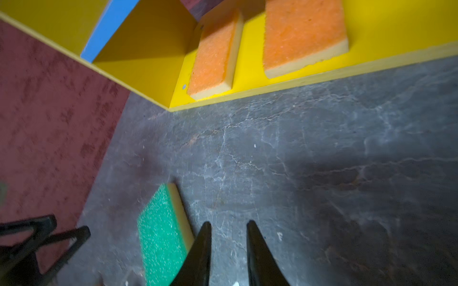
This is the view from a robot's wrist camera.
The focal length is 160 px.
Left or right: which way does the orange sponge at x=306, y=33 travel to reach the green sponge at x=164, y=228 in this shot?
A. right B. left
B
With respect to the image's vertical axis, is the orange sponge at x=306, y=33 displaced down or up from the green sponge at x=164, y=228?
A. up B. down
A
